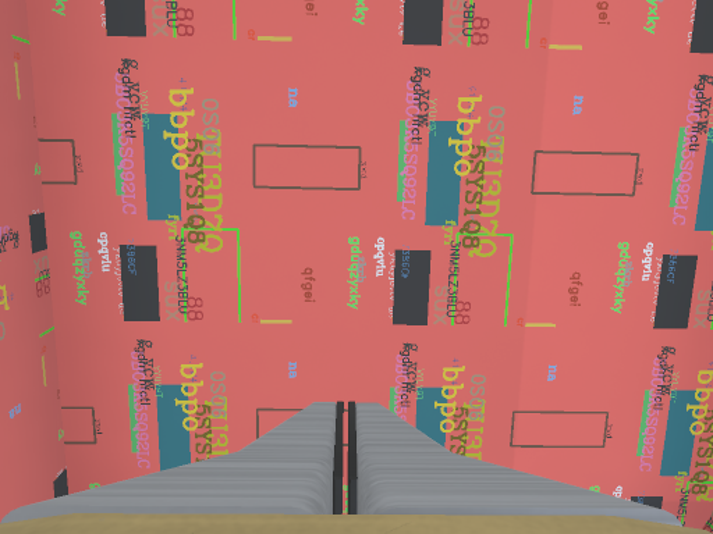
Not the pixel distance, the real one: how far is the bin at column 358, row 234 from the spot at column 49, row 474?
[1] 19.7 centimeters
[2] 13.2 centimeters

[2] 13.2 centimeters

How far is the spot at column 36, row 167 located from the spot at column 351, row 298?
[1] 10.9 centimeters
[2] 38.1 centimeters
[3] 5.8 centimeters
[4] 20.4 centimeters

[1] 10.9 centimeters

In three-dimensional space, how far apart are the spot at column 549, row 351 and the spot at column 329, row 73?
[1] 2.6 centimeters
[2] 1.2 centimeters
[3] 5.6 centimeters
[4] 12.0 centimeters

[4] 12.0 centimeters

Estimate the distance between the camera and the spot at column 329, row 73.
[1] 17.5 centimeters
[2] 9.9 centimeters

[1] 17.5 centimeters

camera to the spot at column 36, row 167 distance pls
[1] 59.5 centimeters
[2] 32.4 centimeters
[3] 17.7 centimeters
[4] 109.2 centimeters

[3] 17.7 centimeters

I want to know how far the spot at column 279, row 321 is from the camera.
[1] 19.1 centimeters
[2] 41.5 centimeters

[1] 19.1 centimeters

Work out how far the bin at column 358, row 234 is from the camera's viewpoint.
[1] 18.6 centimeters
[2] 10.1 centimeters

[1] 18.6 centimeters

